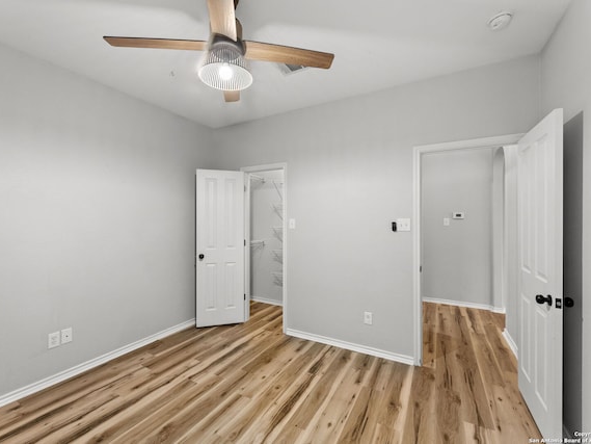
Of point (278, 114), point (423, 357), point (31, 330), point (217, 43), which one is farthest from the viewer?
point (278, 114)

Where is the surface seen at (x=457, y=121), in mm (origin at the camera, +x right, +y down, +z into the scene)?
(1433, -895, 2504)

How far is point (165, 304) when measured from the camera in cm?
322

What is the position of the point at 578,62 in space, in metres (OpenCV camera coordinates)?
(1.60, -0.90, 1.63)

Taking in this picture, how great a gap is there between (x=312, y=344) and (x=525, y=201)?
7.68 ft

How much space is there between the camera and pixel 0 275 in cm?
195

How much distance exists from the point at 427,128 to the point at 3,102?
346cm

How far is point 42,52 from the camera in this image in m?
2.07

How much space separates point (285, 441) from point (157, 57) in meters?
2.92

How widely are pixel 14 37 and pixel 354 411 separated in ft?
11.9

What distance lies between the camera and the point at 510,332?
3.07 metres

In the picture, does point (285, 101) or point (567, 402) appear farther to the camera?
point (285, 101)

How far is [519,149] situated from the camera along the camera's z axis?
2182 millimetres

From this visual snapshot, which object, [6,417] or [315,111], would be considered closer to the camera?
[6,417]

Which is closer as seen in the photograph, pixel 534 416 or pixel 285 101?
pixel 534 416

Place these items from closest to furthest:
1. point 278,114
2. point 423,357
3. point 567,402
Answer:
point 567,402 < point 423,357 < point 278,114

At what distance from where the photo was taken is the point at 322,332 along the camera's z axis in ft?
10.3

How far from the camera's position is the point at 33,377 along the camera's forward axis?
2117 millimetres

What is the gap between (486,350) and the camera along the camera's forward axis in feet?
9.50

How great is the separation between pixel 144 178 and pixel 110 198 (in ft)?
1.45

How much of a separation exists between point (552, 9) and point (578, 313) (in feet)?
5.99

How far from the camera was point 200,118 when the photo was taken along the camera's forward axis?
137 inches

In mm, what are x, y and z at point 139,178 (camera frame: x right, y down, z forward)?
(-1702, -475, 2937)
